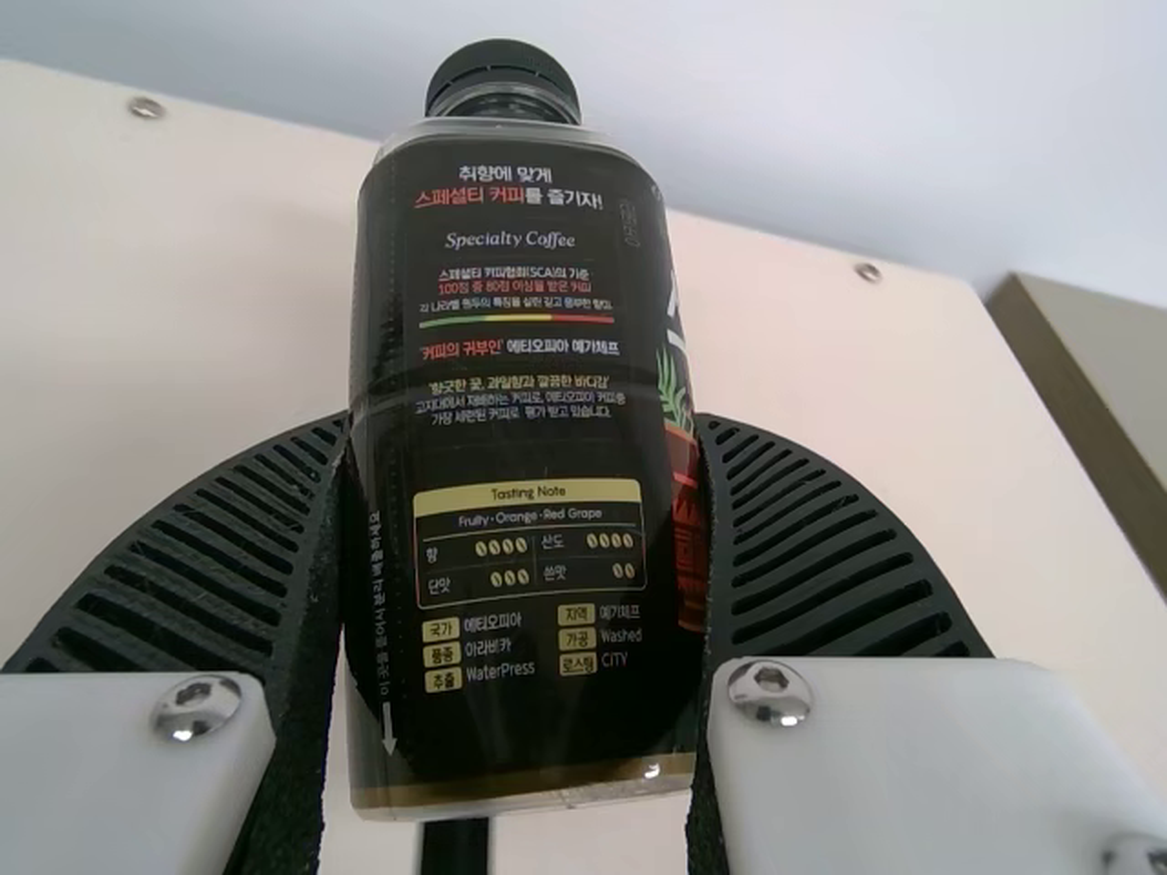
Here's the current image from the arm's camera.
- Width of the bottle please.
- 50 mm
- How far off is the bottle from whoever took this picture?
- 94 mm
